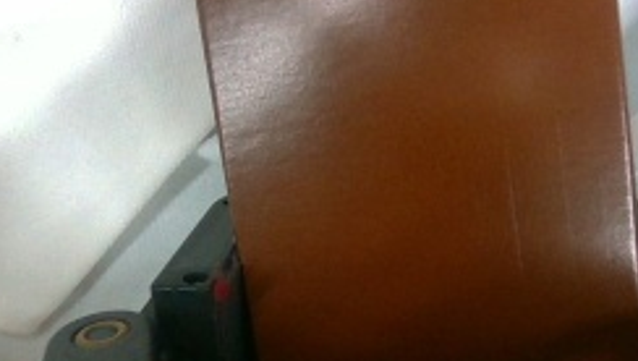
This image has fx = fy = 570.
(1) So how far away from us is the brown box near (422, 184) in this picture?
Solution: about 0.074 meters
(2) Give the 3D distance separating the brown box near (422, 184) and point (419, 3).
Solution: about 0.023 meters
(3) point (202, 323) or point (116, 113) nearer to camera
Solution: point (202, 323)
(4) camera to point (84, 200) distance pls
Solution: about 0.146 meters
